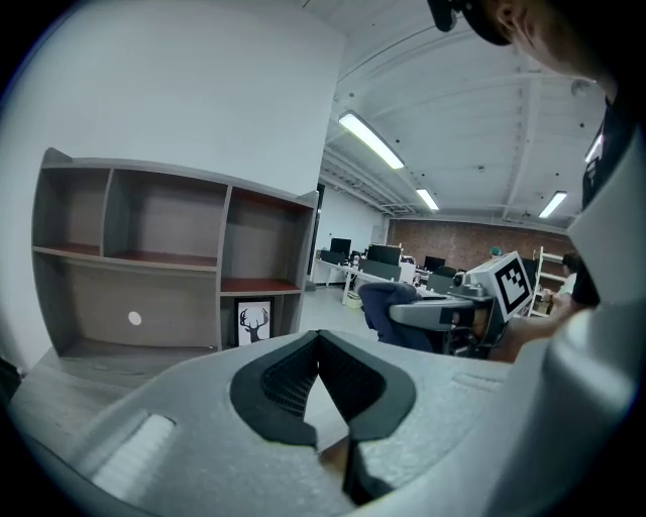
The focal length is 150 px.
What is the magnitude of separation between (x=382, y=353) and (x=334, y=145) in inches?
117.60

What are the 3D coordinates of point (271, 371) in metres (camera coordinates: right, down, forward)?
(-0.024, 0.056, 0.062)

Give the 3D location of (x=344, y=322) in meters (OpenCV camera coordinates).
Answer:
(0.380, 1.074, 2.333)

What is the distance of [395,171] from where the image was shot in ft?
8.144

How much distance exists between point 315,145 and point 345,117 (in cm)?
115.2

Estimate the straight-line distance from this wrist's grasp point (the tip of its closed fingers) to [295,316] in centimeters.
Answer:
44.9

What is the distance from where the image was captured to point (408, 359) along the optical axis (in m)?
0.065

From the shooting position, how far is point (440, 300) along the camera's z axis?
169 millimetres

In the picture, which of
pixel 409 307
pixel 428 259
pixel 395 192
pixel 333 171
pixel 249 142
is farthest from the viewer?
pixel 428 259

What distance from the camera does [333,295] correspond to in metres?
3.582

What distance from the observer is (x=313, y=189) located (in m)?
0.621

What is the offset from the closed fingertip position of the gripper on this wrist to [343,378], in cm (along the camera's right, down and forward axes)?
(0.5, 2.0, -3.3)

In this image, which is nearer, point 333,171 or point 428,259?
point 333,171

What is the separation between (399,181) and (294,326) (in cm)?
375.8

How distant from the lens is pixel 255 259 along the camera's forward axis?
1.705ft

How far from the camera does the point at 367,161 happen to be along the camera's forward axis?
260.7 cm

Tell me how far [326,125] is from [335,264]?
2868mm

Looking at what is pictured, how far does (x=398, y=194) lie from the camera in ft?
12.382

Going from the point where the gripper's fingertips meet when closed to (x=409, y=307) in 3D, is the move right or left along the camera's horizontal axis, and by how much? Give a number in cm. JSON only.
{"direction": "right", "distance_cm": 9.7}

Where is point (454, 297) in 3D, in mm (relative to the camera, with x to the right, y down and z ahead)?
(194, 60, 176)

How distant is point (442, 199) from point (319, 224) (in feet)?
11.302

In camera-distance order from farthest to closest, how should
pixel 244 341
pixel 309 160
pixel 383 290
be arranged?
pixel 309 160
pixel 244 341
pixel 383 290

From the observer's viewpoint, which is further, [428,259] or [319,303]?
[428,259]

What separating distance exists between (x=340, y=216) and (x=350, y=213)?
402 millimetres

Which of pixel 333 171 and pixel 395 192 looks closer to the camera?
pixel 333 171

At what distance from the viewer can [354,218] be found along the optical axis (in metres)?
4.512

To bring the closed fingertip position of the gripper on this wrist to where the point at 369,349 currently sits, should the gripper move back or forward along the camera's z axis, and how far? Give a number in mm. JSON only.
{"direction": "back", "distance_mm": 31}
